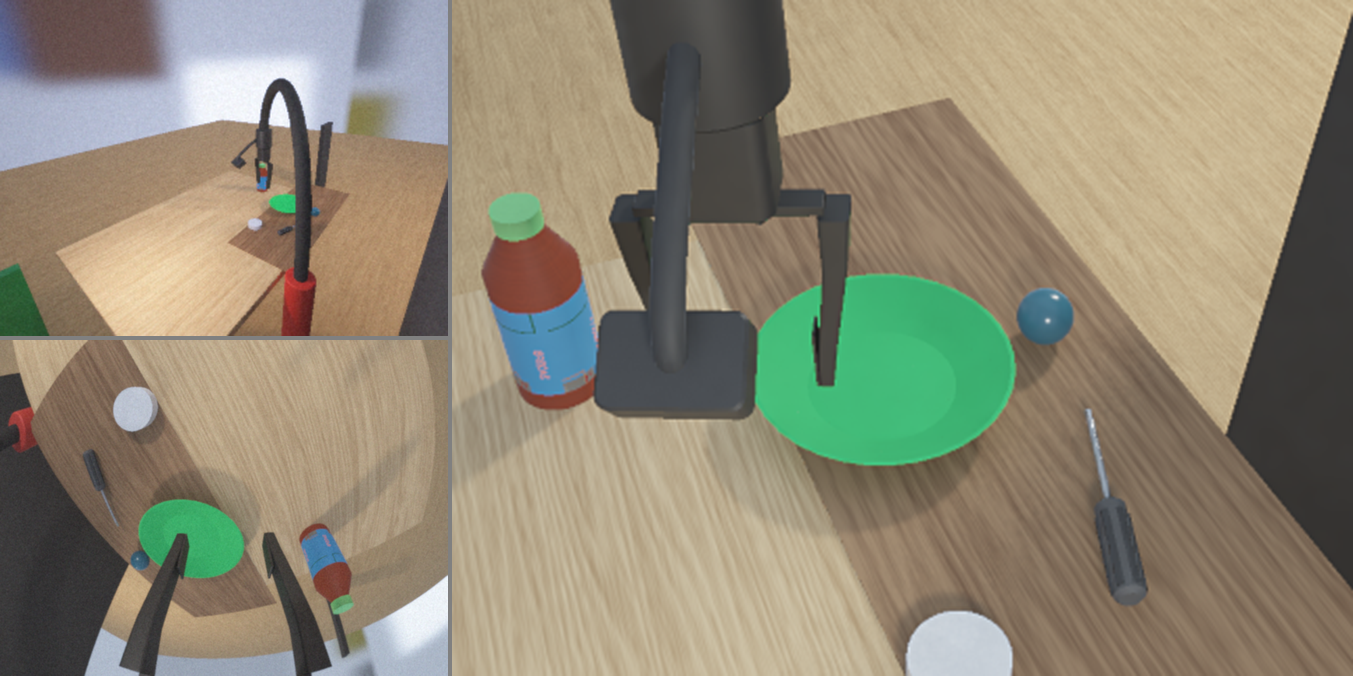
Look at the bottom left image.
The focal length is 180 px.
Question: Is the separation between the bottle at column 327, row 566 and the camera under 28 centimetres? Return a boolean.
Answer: true

